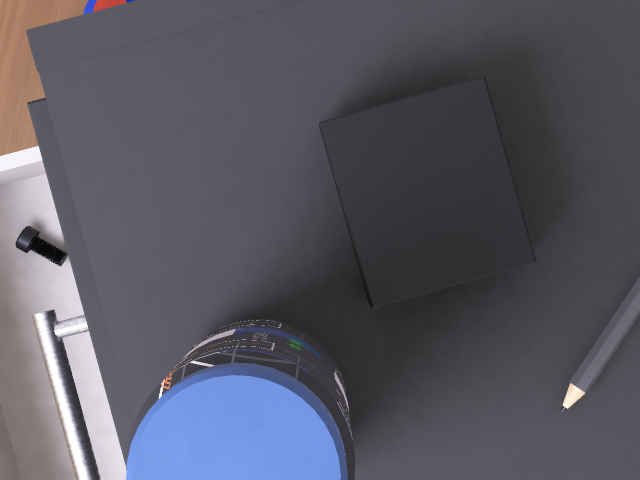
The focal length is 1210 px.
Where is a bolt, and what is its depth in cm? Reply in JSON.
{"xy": [39, 246], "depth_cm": 73.6}
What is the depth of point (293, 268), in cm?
48.5
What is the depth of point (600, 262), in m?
0.485
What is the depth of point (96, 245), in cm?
48.5
